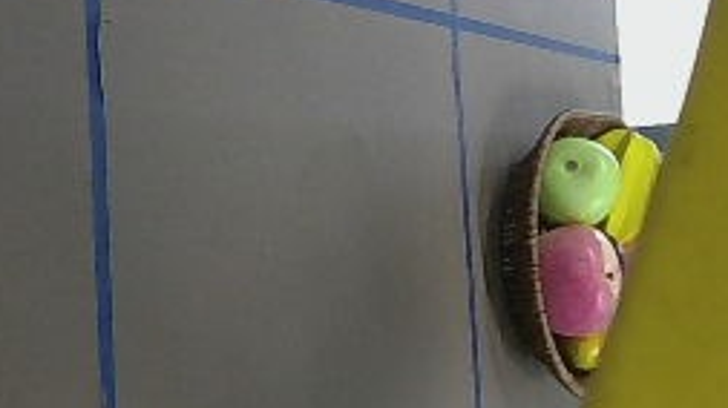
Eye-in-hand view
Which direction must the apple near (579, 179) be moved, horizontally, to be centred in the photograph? Left.
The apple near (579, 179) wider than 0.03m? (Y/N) Y.
